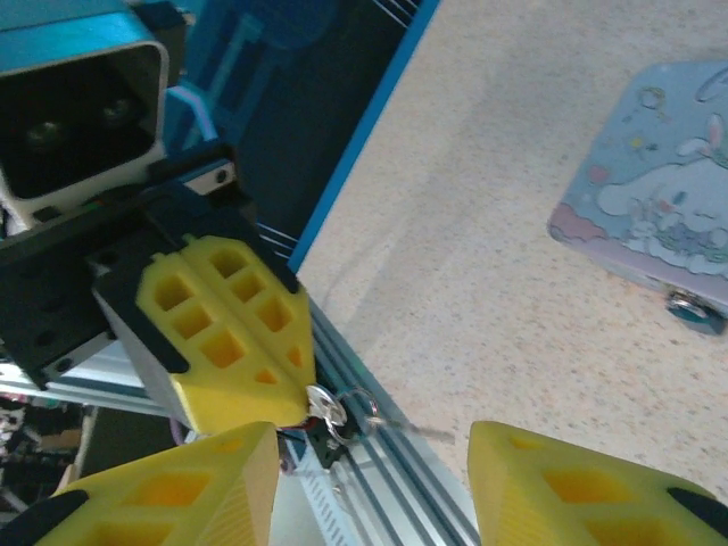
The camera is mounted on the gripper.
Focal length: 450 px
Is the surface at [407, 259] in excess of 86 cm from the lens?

no

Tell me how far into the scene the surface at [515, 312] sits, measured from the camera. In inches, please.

15.6 in, roughly.

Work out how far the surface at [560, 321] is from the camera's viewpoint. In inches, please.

14.1 in from the camera.

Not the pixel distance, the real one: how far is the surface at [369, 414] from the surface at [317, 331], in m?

Roughly 0.178 m in a straight line.

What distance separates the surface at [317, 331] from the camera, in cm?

64.6 cm.

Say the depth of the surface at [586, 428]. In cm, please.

I'd say 31.6 cm.

